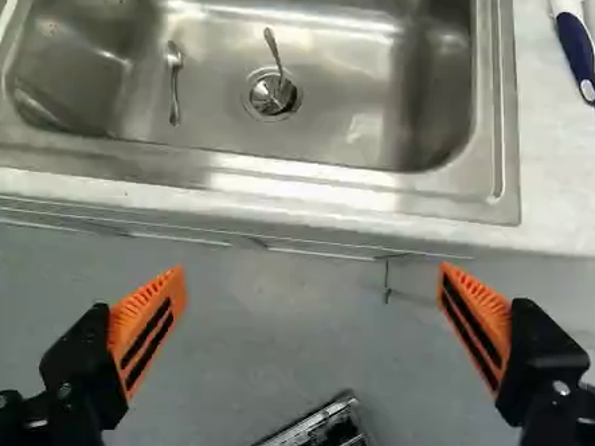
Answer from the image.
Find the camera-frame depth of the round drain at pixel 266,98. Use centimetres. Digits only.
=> 57.2
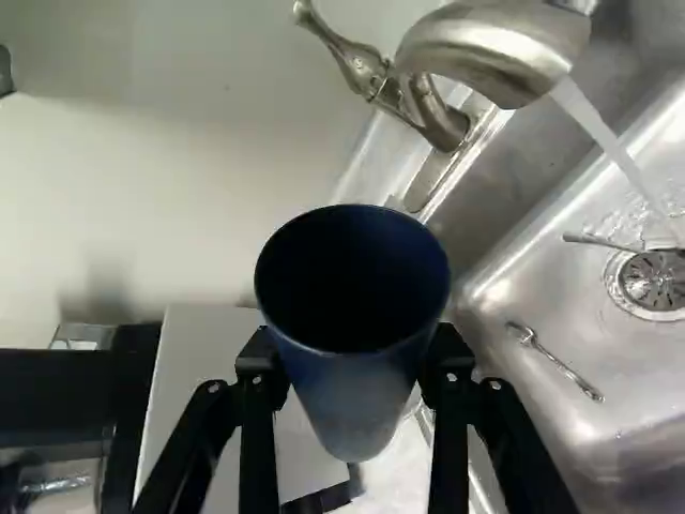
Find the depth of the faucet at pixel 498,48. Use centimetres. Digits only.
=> 13.2
